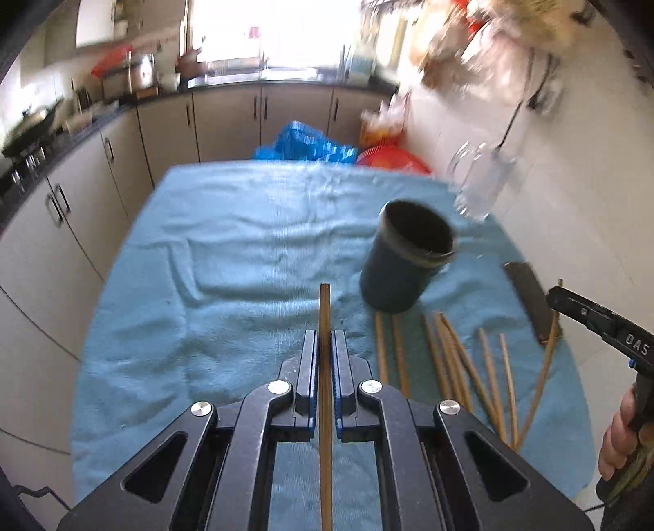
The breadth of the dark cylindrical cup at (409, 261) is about 0.07 metres.
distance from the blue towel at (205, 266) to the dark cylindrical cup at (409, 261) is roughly 0.23 metres
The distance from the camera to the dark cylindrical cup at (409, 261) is 0.21 metres.
